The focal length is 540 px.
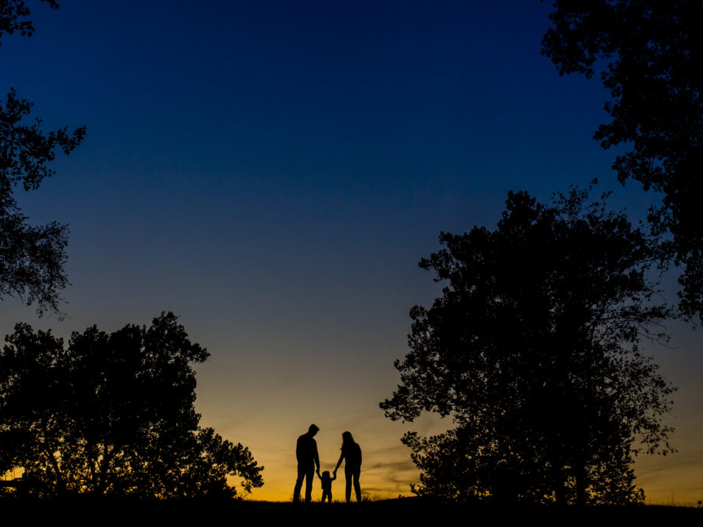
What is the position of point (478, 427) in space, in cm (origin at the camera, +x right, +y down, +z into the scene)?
(590, 759, 2507)

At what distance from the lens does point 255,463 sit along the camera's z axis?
3855cm

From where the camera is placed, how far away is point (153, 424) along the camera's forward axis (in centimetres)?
3187

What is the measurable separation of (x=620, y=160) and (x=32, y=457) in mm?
32787

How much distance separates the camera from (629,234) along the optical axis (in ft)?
79.6

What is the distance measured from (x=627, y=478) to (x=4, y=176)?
1045 inches

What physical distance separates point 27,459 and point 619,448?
101ft

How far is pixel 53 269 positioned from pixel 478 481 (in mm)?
19967

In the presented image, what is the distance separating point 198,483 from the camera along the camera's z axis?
3275 cm

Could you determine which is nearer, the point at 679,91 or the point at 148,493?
the point at 679,91

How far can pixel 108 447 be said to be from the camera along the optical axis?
31.6 meters

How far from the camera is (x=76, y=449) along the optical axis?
30987 millimetres

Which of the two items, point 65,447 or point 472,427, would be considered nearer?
point 472,427

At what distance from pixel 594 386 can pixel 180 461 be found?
79.9ft

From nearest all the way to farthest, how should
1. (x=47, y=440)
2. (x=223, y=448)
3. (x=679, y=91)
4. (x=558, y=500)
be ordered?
(x=679, y=91)
(x=558, y=500)
(x=47, y=440)
(x=223, y=448)

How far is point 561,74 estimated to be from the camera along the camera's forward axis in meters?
16.0

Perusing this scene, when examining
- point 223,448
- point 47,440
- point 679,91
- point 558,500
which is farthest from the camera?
point 223,448

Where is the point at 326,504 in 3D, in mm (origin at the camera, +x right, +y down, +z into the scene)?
(-661, 6209, 13874)

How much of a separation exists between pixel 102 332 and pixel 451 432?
68.3 feet

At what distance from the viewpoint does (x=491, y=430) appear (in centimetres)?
2475

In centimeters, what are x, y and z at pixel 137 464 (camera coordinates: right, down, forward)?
(-1266, 1192, 3165)

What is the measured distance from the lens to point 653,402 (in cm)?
2358

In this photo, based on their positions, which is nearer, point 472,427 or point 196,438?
point 472,427
